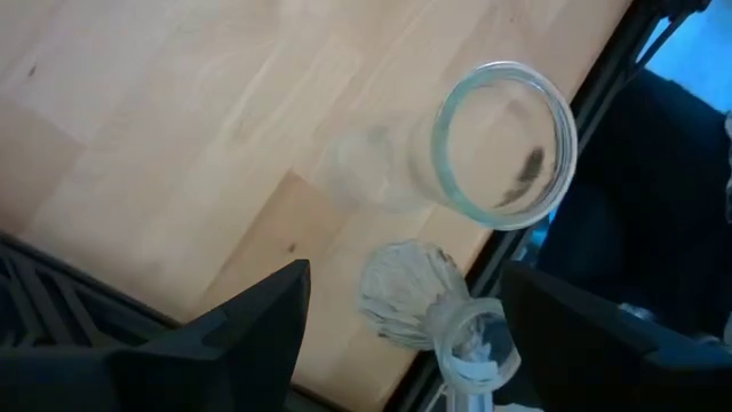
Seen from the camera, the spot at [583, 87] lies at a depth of twenty-eight centimetres.
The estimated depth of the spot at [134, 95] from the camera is twenty centimetres.
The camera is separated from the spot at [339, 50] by twenty-three centimetres.
